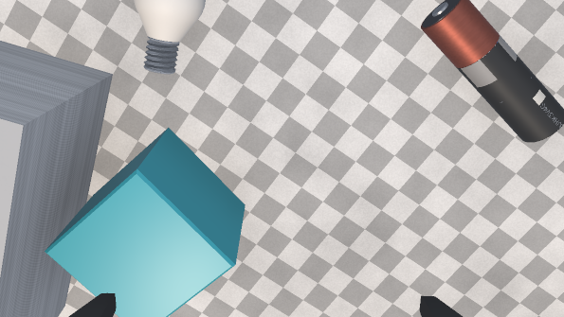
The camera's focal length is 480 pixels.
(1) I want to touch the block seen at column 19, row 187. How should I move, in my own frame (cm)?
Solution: left: 8.1 centimetres, then up: 3.9 centimetres, then forward: 0.4 centimetres
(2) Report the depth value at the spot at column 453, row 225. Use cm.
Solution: 23.9 centimetres
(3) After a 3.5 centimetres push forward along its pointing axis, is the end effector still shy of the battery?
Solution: yes
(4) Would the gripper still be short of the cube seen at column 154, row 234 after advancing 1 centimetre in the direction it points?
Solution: yes
